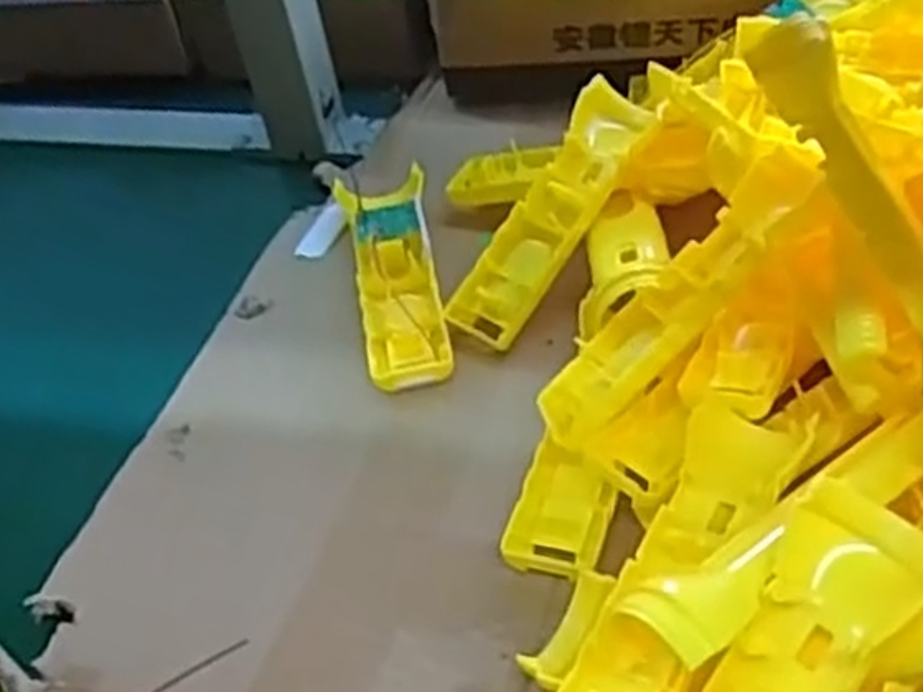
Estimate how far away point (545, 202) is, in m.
0.62
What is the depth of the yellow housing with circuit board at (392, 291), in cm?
63.9
